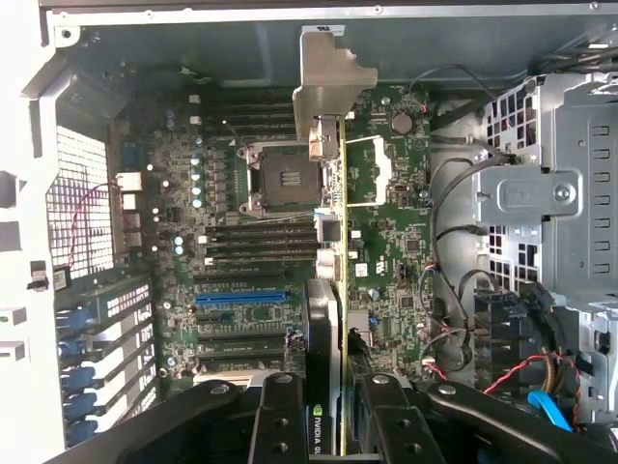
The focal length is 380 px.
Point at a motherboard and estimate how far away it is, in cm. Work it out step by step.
Pixel: (247, 217)
Edges: (135, 246), (427, 220)
Size in the image = √((427 − 135)² + (246 − 220)²) = 293 px
True size ≈ 29.2 cm
Distance from the camera = focal length × true size / size in the image = 380 × 29.2 / 293 = 37.9 cm
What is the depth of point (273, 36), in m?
0.27
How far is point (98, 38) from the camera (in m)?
0.24
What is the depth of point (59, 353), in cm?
23.5
